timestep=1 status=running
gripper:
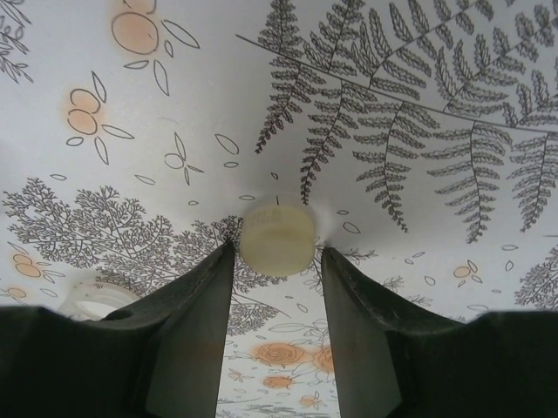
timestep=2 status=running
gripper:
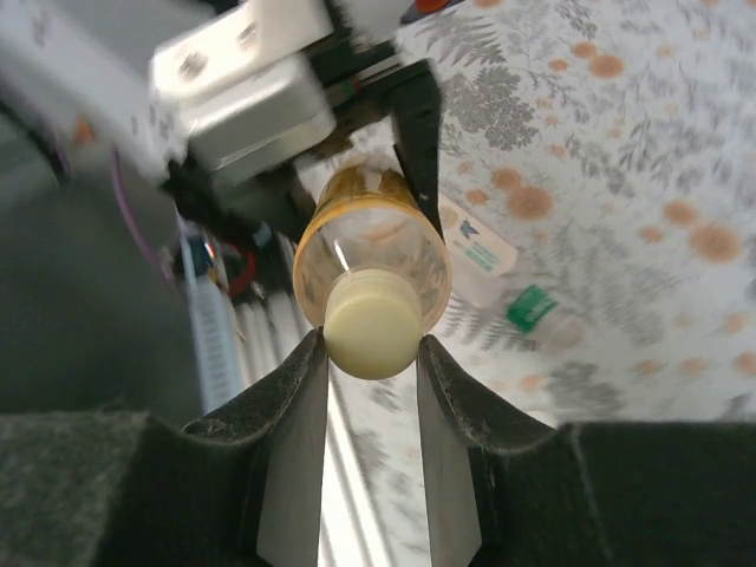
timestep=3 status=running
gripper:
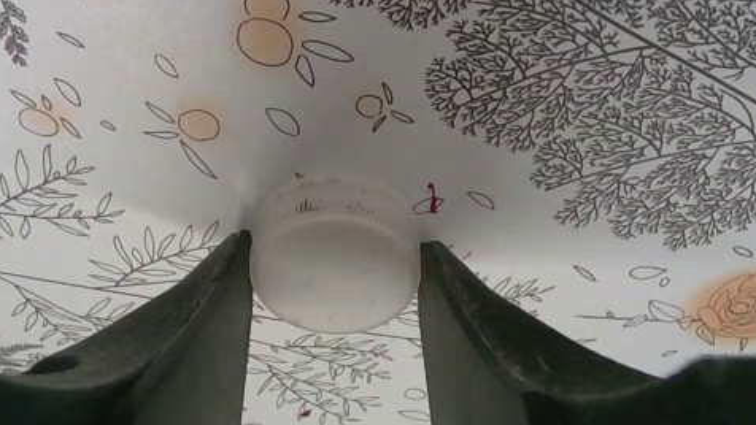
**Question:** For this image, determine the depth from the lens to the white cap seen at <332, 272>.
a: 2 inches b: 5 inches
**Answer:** b: 5 inches

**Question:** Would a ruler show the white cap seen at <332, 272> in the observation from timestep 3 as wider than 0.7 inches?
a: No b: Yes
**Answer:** b: Yes

